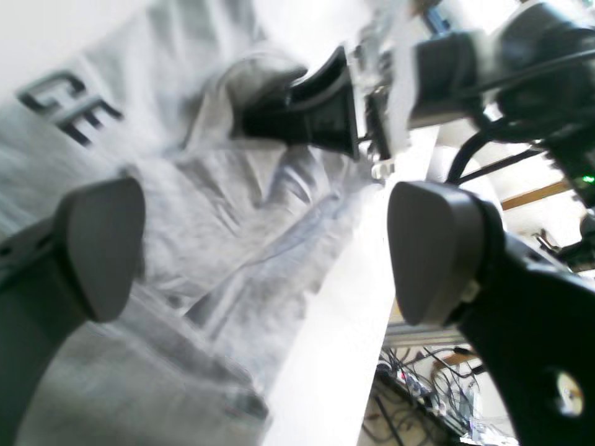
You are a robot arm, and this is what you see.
**distance camera the surface at x=83, y=381**
14.4 cm

**How far off is the surface at x=230, y=377 from whoever took this picture?**
18.3 cm

**Estimate depth: the surface at x=211, y=171.**
20.0 cm

**From this vantage point, how far off is the surface at x=220, y=207?**
20.4 cm

**Can you tell if the surface at x=402, y=382 is closer to the camera than the surface at x=253, y=69? Yes or no?**
No

**For this image, determine the depth of the surface at x=76, y=83.**
17.3 cm

**What's the spatial distance between the surface at x=220, y=207 and the surface at x=253, y=69?**
9.9 cm

